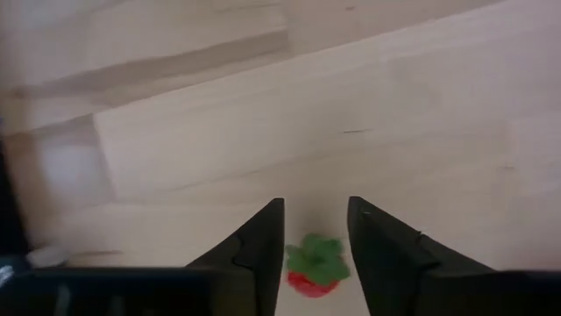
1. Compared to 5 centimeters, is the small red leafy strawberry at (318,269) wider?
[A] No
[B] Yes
A
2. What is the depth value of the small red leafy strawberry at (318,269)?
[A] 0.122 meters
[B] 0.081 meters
A
